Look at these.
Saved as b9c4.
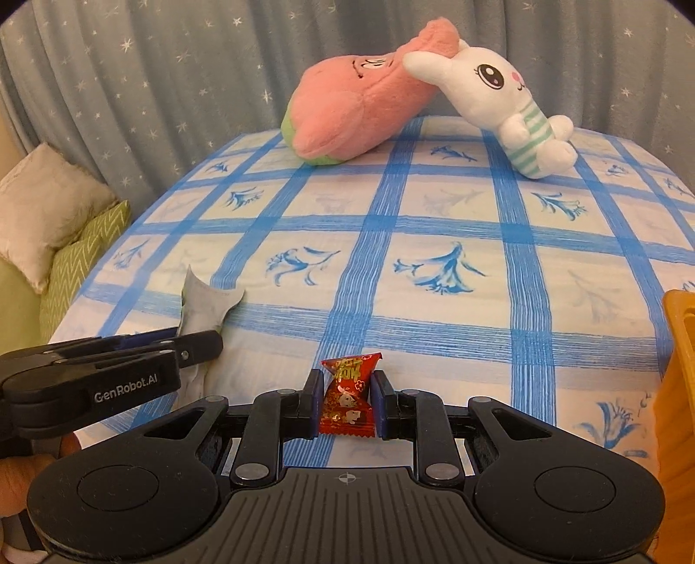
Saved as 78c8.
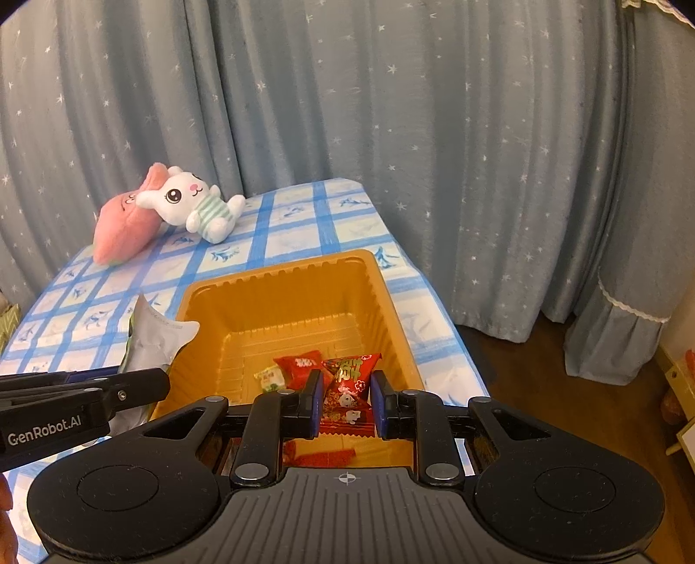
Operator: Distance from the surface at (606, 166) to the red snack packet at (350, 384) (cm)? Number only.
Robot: 116.8
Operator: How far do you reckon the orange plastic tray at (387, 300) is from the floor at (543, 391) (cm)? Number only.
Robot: 107.8
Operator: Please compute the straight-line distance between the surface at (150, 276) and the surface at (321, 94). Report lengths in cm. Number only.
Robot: 54.9
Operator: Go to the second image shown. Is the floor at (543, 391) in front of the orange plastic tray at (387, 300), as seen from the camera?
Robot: no
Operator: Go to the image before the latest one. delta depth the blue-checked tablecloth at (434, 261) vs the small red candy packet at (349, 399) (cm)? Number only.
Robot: 10.0
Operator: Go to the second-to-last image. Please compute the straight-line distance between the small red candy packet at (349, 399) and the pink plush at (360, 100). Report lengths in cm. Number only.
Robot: 29.4
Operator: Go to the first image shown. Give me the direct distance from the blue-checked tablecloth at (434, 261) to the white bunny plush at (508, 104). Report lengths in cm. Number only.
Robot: 17.5
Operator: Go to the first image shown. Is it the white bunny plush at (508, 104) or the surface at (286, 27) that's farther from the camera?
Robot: surface at (286, 27)
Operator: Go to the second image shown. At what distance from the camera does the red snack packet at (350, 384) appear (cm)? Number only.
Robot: 13.4
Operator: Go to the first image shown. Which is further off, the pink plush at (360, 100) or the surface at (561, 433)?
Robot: pink plush at (360, 100)
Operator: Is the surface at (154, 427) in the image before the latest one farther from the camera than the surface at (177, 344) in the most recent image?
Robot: no
